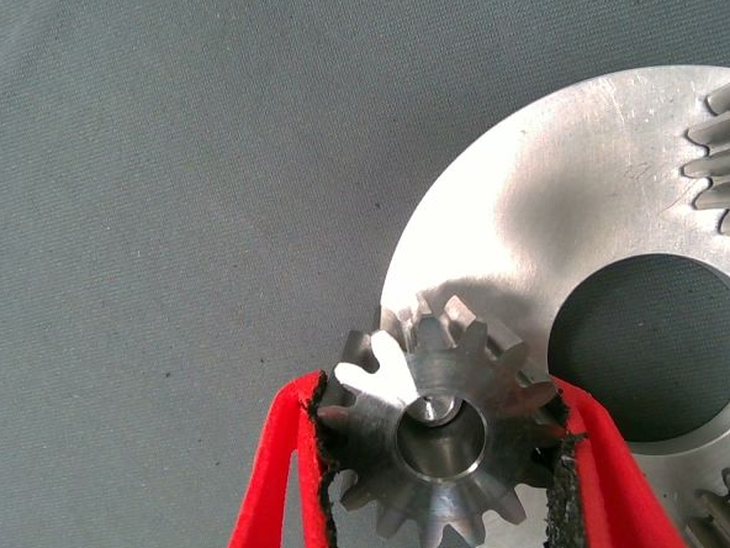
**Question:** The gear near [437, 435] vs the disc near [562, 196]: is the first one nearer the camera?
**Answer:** yes

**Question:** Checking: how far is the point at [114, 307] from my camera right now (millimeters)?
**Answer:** around 141 millimeters

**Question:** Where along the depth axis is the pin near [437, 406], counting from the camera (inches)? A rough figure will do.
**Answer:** around 3 inches

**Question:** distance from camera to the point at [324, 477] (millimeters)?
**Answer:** around 73 millimeters

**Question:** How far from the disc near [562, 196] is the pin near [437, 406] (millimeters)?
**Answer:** around 58 millimeters

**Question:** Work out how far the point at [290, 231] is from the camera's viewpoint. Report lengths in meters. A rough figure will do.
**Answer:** around 0.13 meters

